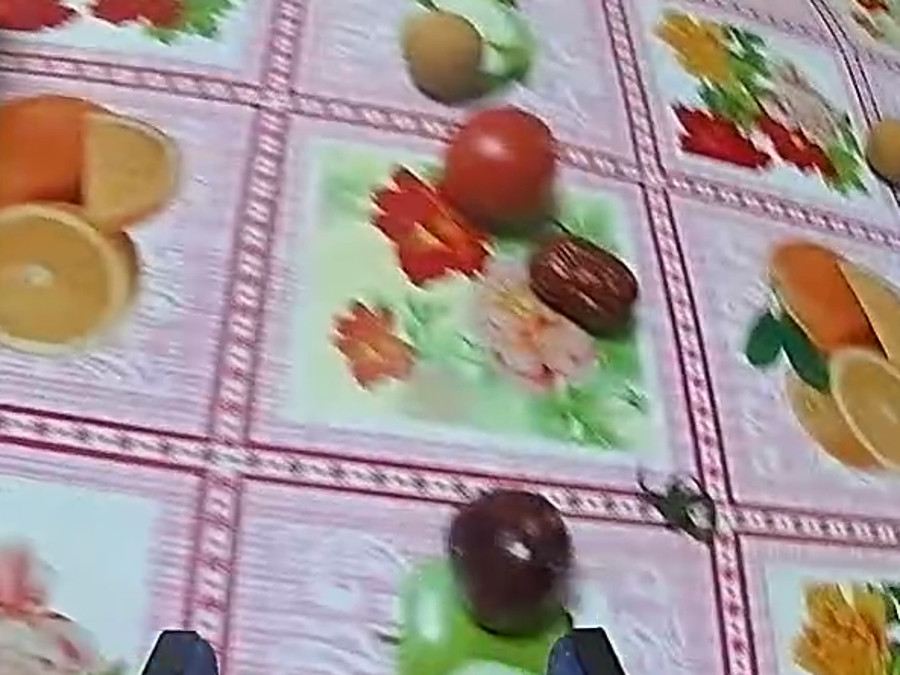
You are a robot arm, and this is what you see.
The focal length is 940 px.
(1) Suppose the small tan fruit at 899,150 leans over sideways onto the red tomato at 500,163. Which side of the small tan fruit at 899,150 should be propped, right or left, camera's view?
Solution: left
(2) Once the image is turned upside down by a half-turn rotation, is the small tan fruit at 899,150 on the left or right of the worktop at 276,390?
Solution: left
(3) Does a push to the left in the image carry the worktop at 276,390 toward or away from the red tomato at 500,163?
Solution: away from
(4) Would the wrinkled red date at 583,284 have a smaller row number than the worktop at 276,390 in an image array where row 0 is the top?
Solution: yes
